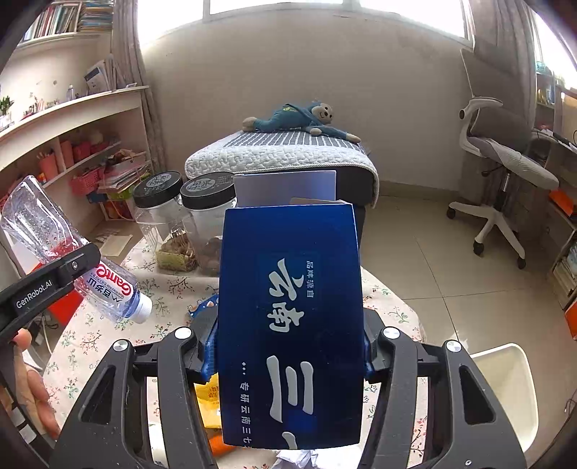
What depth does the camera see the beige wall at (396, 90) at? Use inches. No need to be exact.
around 34 inches
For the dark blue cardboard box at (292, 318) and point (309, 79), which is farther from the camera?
point (309, 79)
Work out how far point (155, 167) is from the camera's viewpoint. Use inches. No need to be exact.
around 45 inches
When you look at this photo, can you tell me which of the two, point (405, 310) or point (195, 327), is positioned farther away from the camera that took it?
point (405, 310)
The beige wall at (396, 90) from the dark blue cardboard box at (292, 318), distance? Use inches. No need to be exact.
around 49 inches
